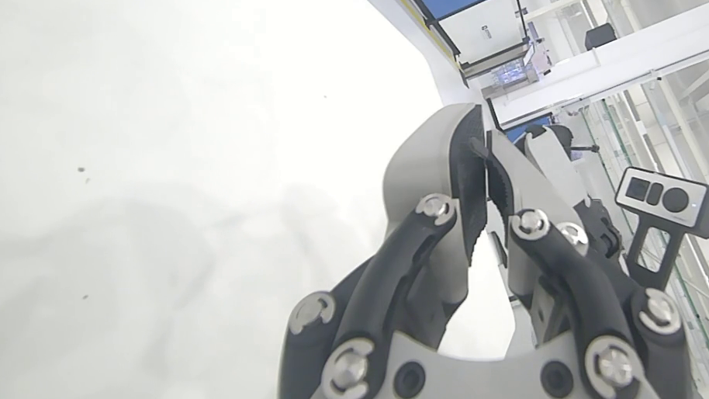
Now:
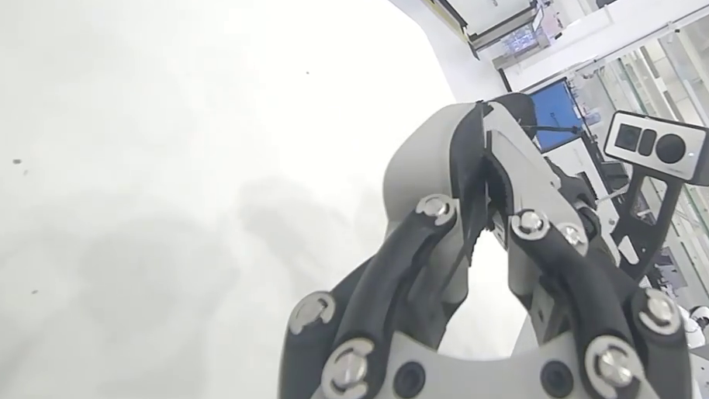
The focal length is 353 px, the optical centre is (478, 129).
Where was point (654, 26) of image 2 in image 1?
[637, 72]
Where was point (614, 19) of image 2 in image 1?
[601, 62]
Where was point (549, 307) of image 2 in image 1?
on the gripper
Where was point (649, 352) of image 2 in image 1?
on the gripper
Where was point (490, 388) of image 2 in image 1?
on the gripper
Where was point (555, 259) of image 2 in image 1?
on the gripper
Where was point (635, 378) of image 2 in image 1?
on the gripper
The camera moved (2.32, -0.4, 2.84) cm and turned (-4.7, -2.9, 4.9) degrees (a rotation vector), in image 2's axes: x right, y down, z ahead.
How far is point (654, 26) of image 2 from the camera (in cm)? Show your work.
In image 1: (637, 72)
Lens distortion: small
With the camera's turn undone = (637, 72) rotated by (4.7, 2.9, -4.9) degrees = (655, 25)
Shift in x = 655 - 654 = 1 px, too small to triangulate
Depth ≈ 272.6 cm
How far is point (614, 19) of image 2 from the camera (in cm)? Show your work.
In image 1: (601, 62)
Lens distortion: small
With the camera's turn undone = (601, 62) rotated by (4.7, 2.9, -4.9) degrees = (616, 18)
Shift in x = 616 - 614 = 2 px, too small to triangulate
Depth ≈ 289.1 cm
